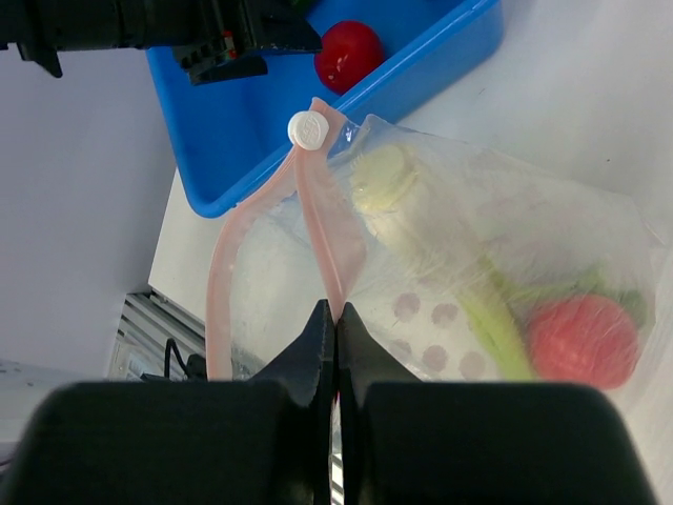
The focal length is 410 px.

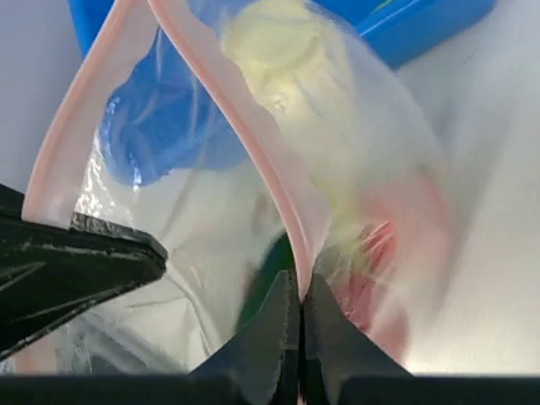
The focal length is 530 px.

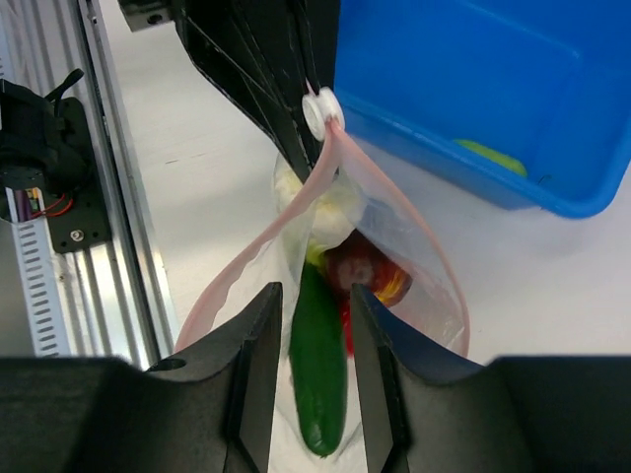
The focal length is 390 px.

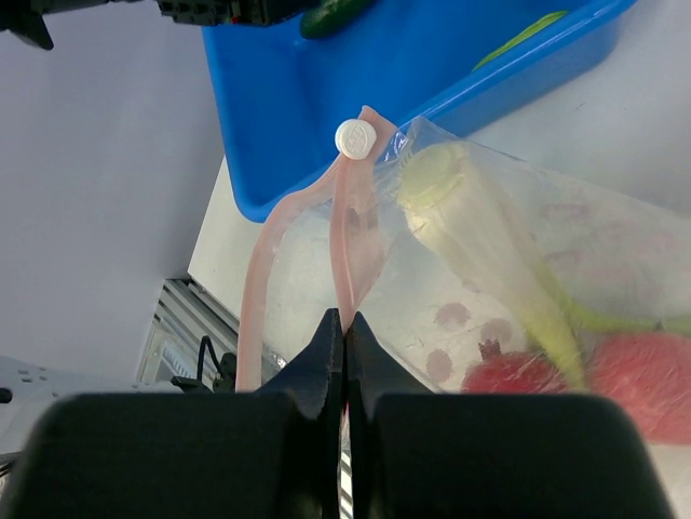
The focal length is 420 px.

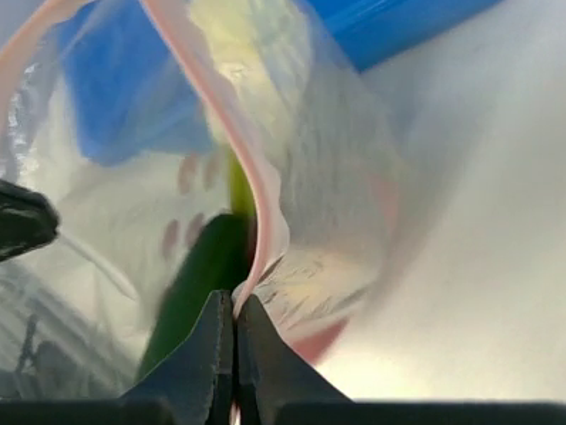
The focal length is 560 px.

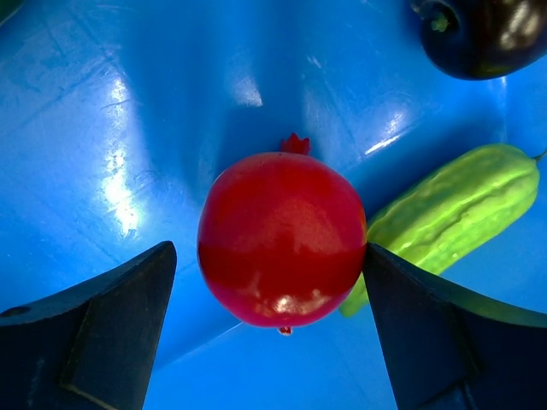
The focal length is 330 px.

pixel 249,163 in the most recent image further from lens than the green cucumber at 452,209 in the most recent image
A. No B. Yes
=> A.
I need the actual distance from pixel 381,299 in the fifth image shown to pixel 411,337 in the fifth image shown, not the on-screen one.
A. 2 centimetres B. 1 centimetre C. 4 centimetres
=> C.
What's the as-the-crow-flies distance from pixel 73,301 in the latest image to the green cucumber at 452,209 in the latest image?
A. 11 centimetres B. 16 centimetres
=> B.
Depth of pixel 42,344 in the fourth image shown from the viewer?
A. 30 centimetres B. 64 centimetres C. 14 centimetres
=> B.
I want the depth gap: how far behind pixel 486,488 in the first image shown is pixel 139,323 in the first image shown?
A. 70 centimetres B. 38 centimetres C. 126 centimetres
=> A.
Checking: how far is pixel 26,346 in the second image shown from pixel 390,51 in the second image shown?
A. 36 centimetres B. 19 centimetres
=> A.
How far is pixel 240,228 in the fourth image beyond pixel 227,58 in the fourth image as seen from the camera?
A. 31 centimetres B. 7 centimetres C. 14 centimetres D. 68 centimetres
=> C.
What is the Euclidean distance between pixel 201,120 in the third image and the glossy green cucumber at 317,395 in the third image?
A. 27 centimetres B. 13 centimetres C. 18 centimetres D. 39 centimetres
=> D.
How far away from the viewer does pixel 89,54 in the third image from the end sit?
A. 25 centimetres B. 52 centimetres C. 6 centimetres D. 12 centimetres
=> B.
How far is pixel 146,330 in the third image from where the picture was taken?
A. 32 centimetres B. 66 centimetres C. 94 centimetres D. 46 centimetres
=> D.
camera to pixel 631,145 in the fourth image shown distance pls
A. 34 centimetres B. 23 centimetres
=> A.
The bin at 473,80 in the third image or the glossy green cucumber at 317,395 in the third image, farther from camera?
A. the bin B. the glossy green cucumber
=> A.
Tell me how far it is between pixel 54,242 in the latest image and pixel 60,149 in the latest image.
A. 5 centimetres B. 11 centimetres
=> A.
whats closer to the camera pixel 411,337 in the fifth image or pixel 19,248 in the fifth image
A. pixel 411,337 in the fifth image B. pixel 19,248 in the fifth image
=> B.
